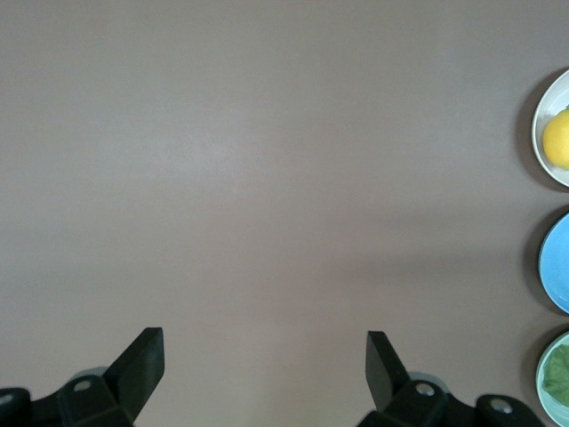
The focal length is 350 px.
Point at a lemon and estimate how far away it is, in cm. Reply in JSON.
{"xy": [556, 133], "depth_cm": 50.5}
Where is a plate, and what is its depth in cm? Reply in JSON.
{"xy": [554, 101], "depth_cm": 52.6}
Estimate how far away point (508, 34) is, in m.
0.517
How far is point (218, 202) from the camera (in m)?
0.576
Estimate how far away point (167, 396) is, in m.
0.631
